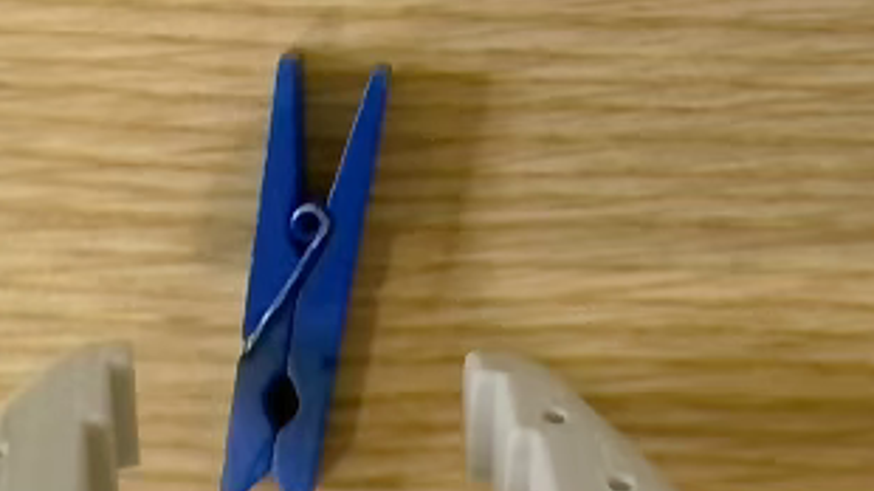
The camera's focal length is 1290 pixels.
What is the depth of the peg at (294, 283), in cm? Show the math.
Real size ≈ 1.0 cm
Endpoints: (248, 277), (351, 292)
Size in the image = √((351 − 248)² + (292 − 277)²) = 104 px
Depth = focal length × real size ÷ size in the image = 1290 × 1.0 ÷ 104 = 12.4 cm
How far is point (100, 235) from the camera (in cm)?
13.0
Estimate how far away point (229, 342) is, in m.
0.132
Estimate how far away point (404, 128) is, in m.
0.126
